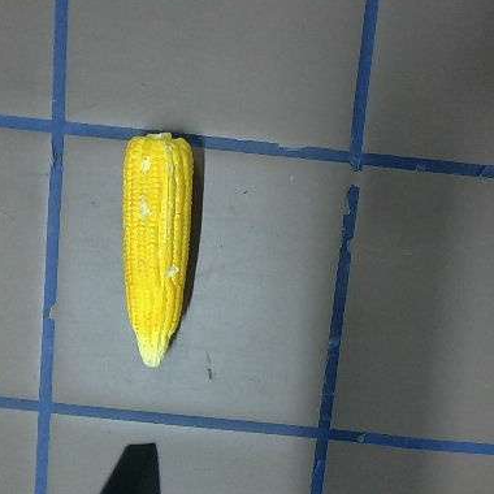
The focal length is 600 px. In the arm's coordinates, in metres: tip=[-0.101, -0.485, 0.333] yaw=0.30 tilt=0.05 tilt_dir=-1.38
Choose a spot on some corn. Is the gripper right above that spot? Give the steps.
Corn: at (159, 159)
Where the gripper would land: (308, 244)
Error right in the picture ≈ -0.111 m
Error up in the picture ≈ 0.072 m
Picture right, in the arm's axes = (cos(yaw), sin(yaw)) = (cos(0.30), sin(0.30)) = (0.955, 0.296)
Picture up, in the arm's axes = (-sin(yaw), cos(yaw)) = (-0.296, 0.955)
Move = error right × picture right + error up × picture up = -0.111 × (0.955, 0.296) + 0.072 × (-0.296, 0.955) = (-0.127, 0.036) m
New position = tip + move = (-0.101, -0.485) + (-0.127, 0.036) = (-0.228, -0.449) m
Length of the move = √((-0.127)² + 0.036²) = 0.132 m
Lined up (within 0.02 m)? 0.132 ≥ 0.02, so no
